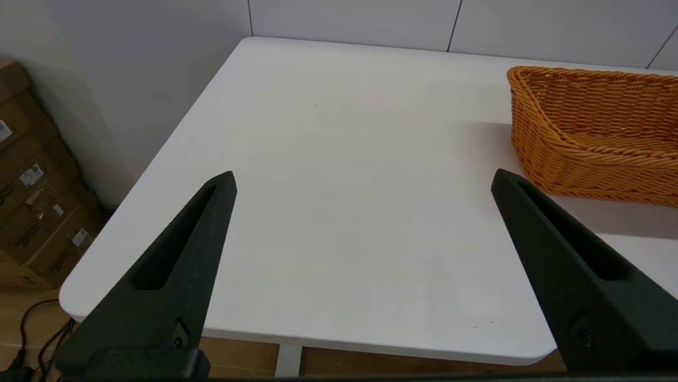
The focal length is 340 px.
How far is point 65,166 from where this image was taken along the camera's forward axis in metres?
0.919

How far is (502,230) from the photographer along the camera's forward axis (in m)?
0.369

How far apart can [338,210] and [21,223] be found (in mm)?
897

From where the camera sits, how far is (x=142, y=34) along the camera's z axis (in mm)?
684

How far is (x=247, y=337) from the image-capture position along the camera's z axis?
27.5 cm

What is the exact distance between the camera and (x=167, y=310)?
6.8 cm

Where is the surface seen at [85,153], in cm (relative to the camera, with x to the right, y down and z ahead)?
(-70.8, -11.5, 92.6)

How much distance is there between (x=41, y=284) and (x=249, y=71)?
87.0 cm

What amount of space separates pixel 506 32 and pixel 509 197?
2.256 ft

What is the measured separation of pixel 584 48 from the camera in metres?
0.673

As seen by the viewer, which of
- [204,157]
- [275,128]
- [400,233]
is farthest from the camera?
[275,128]

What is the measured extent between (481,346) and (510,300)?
5.7 cm

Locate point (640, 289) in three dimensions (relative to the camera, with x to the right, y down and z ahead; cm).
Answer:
(6.3, 2.0, 7.2)

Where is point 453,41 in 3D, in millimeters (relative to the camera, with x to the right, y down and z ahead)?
(216, -307, 675)

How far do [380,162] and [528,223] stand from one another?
340mm

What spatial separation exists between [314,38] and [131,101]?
1.530 feet

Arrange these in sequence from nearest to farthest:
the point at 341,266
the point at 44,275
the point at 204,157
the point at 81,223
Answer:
1. the point at 341,266
2. the point at 204,157
3. the point at 44,275
4. the point at 81,223

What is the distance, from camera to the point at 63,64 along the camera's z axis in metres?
0.745

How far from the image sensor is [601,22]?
2.092ft

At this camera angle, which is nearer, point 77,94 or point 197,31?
point 197,31

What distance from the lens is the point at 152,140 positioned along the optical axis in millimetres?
878

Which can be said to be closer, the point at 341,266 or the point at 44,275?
the point at 341,266

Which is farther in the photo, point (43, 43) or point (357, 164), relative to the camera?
point (43, 43)
